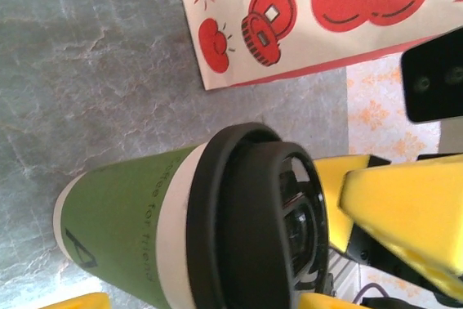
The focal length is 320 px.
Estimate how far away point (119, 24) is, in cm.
20.8
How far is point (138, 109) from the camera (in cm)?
22.2
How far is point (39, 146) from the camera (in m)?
0.17
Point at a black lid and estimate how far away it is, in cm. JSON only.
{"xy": [256, 221], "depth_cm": 9.4}
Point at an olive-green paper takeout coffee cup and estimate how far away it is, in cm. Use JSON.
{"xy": [182, 228], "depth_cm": 9.8}
